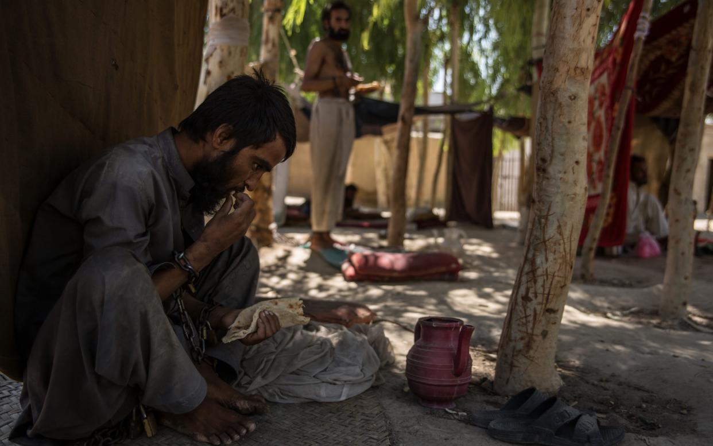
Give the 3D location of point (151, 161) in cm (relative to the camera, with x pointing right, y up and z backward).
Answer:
(-67, 20, -202)

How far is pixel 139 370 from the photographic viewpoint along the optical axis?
69.4 inches

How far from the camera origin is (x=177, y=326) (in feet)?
7.11

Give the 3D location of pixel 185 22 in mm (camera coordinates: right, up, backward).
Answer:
(-856, 1007, -3111)

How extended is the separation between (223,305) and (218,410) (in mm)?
507

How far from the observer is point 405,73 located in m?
6.63

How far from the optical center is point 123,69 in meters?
2.43

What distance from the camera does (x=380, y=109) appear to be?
8867 millimetres

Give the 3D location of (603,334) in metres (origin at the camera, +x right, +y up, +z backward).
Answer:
(1.39, -0.62, -3.48)

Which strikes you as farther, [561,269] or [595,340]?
[595,340]

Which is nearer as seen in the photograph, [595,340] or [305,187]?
[595,340]

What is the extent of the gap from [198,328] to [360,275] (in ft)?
9.28

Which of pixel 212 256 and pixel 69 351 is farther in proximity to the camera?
pixel 212 256

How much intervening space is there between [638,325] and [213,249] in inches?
120

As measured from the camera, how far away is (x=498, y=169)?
16688 millimetres

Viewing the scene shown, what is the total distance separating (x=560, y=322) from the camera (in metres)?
2.53

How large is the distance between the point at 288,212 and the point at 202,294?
7.78 m

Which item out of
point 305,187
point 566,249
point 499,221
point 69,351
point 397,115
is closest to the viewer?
point 69,351

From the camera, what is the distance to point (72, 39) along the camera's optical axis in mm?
2057

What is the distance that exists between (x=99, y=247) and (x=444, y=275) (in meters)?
3.74

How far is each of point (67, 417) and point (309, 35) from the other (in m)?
10.4

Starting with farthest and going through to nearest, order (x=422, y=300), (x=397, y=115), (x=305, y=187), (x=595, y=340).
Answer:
(x=305, y=187), (x=397, y=115), (x=422, y=300), (x=595, y=340)

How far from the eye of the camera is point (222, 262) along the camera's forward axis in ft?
8.04
